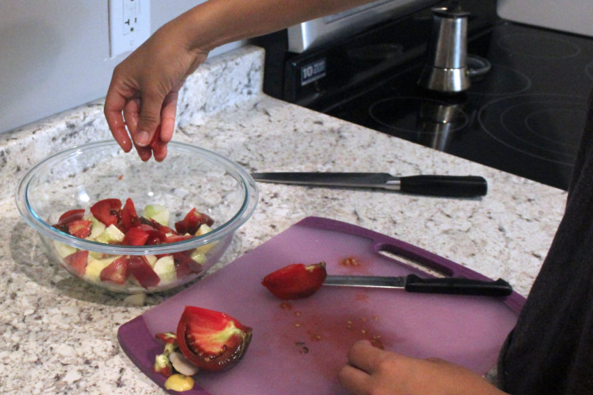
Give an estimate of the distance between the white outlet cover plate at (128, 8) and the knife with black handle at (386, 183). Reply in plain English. The distance is about 0.4 meters.
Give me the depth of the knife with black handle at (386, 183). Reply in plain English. Its depth is about 1.4 meters.
